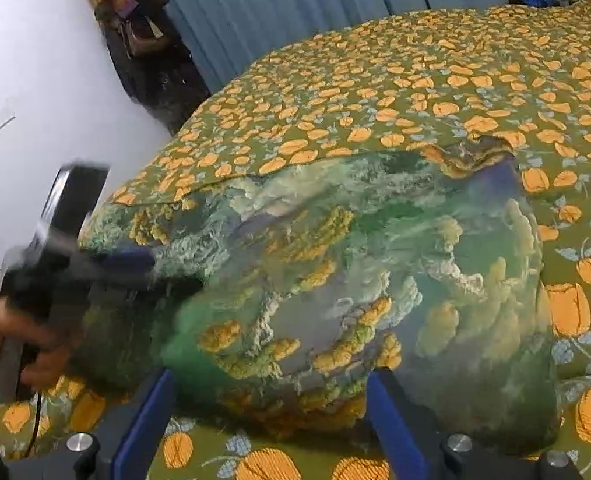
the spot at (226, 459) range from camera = 20.4 cm
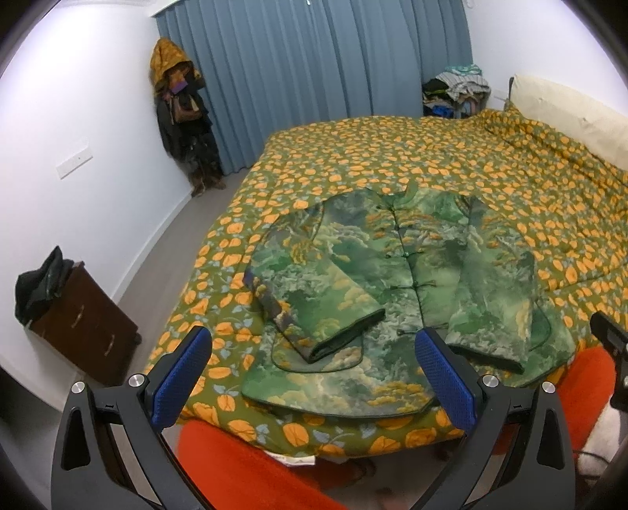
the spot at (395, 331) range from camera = 34.8 cm
